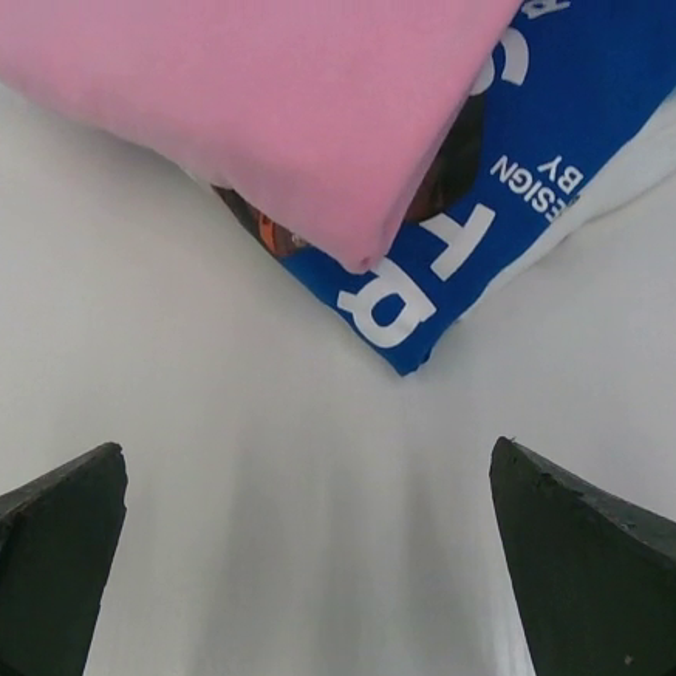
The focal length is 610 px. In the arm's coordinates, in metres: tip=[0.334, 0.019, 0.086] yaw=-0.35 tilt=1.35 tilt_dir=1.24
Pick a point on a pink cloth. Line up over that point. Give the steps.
Pink cloth: at (314, 107)
Spot straight below the gripper: (329, 526)
Offset right in the image ≈ 0.001 m
Offset up in the image ≈ 0.104 m
Image right, in the arm's axes = (cos(yaw), sin(yaw)) = (cos(-0.35), sin(-0.35)) = (0.939, -0.343)
Image up, in the arm's axes = (-sin(yaw), cos(yaw)) = (0.343, 0.939)
Move = offset right × image right + offset up × image up = 0.001 × (0.939, -0.343) + 0.104 × (0.343, 0.939) = (0.037, 0.097) m
Goal = tip + move = (0.334, 0.019) + (0.037, 0.097) = (0.371, 0.116) m
Length of the move = √(0.037² + 0.097²) = 0.104 m
Lined up to begin with (within 0.02 m)? 0.104 ≥ 0.02, so no
